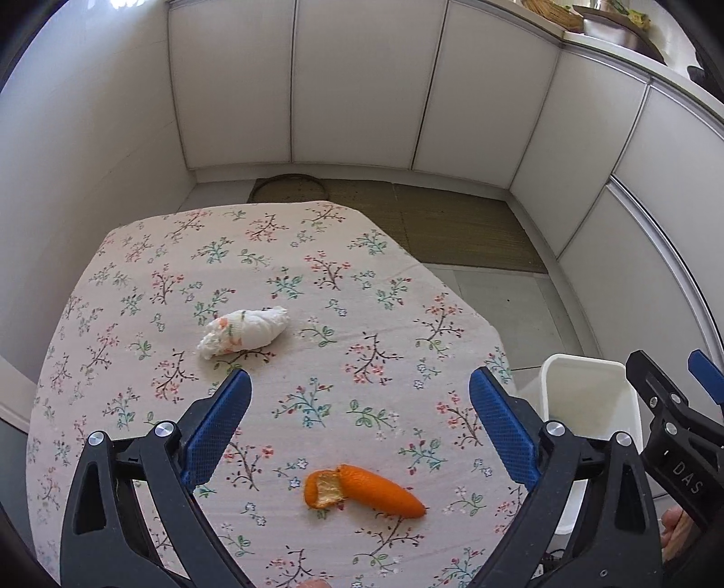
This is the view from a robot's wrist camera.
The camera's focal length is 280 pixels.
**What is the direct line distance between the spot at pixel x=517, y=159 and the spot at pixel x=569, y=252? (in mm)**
My estimate is 413 millimeters.

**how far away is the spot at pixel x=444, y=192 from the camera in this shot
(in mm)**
It's 969 millimeters away.

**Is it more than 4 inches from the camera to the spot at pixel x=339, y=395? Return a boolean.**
True

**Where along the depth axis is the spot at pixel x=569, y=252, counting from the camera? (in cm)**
It's about 63.2 centimeters away.

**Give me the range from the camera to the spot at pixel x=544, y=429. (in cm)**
I'd say 6.2 centimeters.

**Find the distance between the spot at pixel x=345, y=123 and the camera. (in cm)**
The depth is 73.4 centimeters.

